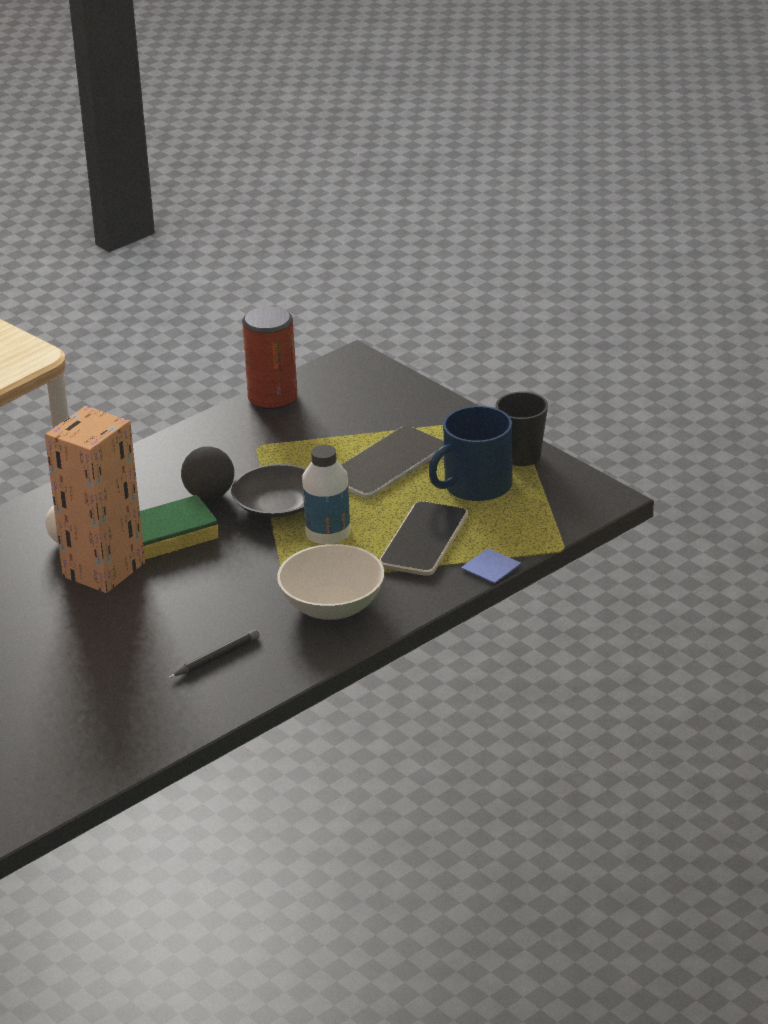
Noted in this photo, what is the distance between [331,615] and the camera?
9.818 feet

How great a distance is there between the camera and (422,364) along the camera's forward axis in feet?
16.222

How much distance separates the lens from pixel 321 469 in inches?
122.39

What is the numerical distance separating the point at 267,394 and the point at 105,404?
4.924 ft

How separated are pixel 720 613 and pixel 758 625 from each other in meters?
0.068

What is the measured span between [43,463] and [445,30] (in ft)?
6.705

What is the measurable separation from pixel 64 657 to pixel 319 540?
0.359 meters

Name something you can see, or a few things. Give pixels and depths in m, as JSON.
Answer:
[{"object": "bowl", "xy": [270, 490], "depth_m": 3.251}, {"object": "bottle", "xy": [326, 497], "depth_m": 3.116}]

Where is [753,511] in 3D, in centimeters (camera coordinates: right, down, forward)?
(63.6, -0.1, 448.7)

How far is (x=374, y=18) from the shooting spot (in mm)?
6341

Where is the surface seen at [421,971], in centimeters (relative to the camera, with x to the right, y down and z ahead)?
(5.1, 63.0, 357.2)

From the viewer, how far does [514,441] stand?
3259mm

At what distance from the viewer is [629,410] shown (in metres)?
4.778

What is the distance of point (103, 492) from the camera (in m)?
3.023

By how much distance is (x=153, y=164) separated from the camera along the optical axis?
570.9cm

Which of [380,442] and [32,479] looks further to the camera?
[32,479]

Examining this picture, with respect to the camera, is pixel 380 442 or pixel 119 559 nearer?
pixel 119 559

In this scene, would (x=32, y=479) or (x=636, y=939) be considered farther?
(x=32, y=479)
